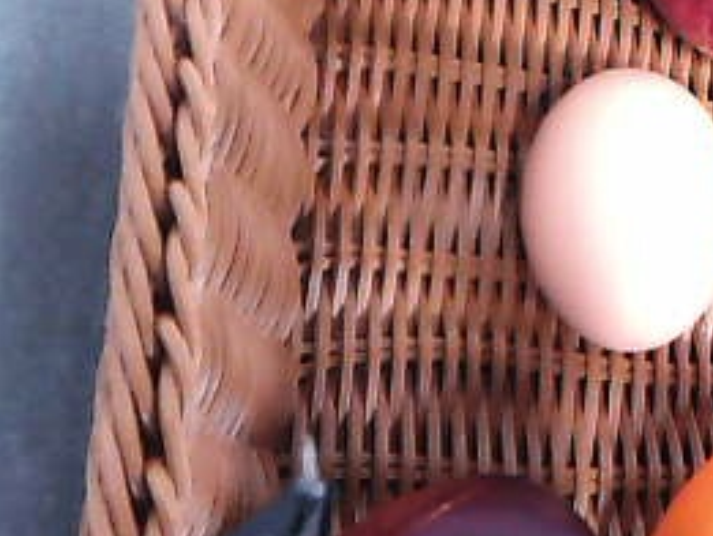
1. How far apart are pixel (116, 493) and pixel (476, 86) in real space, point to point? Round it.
My estimate is 13 centimetres.
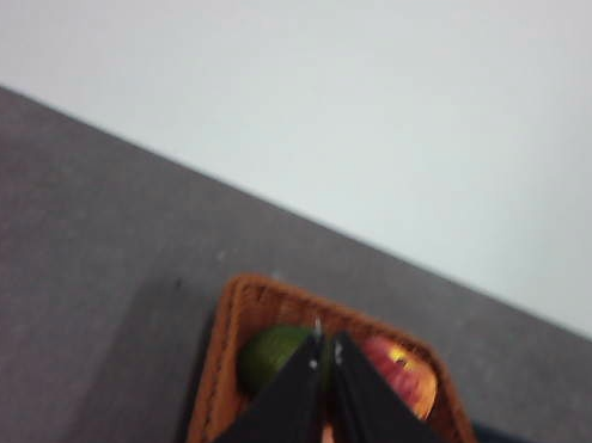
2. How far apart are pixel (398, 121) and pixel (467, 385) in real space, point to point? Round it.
My estimate is 35 centimetres.
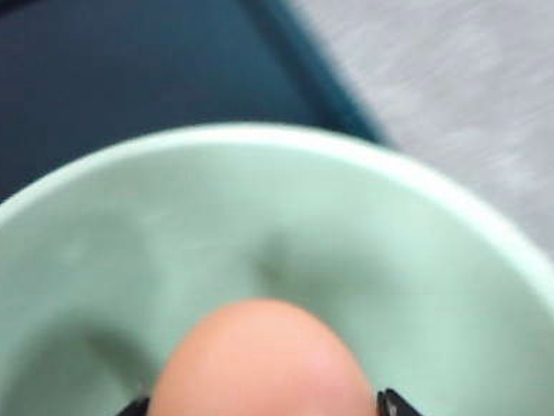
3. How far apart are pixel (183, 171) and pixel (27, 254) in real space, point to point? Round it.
My estimate is 3 centimetres.
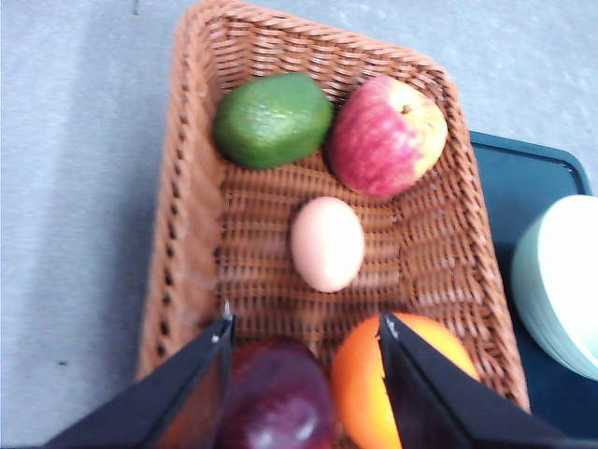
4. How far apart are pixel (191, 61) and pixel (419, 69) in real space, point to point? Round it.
My estimate is 17 centimetres.
